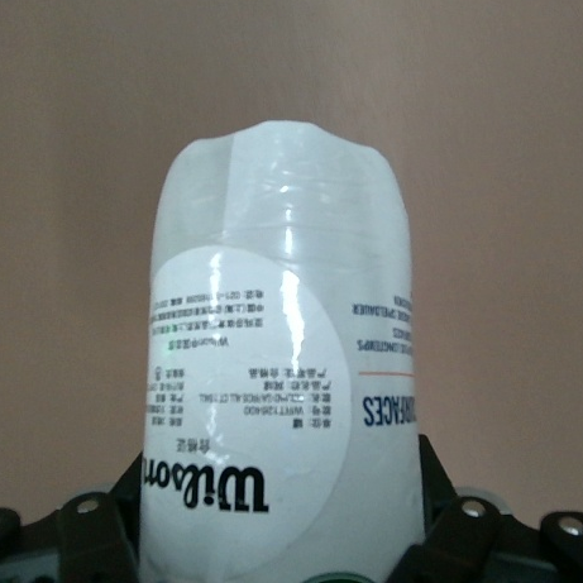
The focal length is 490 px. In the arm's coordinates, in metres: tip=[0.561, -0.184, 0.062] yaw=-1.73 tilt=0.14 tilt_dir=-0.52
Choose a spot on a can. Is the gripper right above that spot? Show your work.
Can: at (280, 355)
Where the gripper would land: (291, 470)
Offset right in the picture ≈ -0.001 m
Offset up in the picture ≈ 0.045 m
Picture right, in the arm's axes = (cos(yaw), sin(yaw)) = (cos(-1.73), sin(-1.73)) = (-0.159, -0.987)
Picture up, in the arm's axes = (-sin(yaw), cos(yaw)) = (0.987, -0.159)
Move = offset right × picture right + offset up × picture up = -0.001 × (-0.159, -0.987) + 0.045 × (0.987, -0.159) = (0.045, -0.006) m
Target = tip + move = (0.561, -0.184) + (0.045, -0.006) = (0.606, -0.190) m
Length of the move = √(0.045² + (-0.006)²) = 0.045 m
Lined up (within 0.02 m)? 0.045 ≥ 0.02, so no
